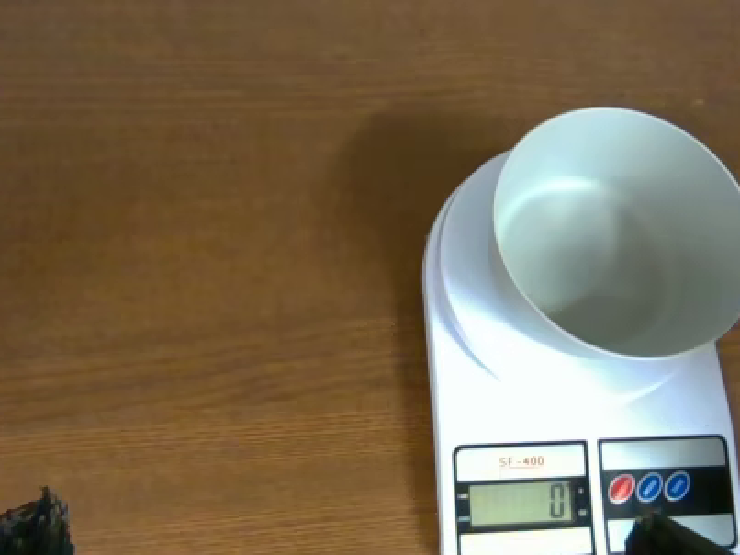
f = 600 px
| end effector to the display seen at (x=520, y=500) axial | 6.0 in |
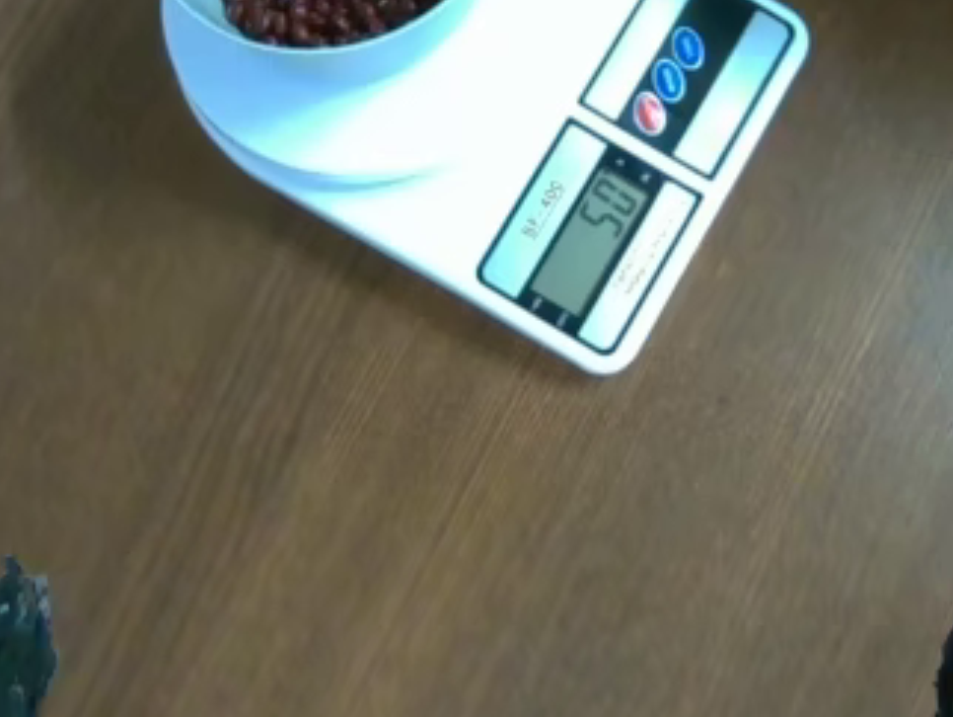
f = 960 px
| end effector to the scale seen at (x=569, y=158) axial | 10.2 in |
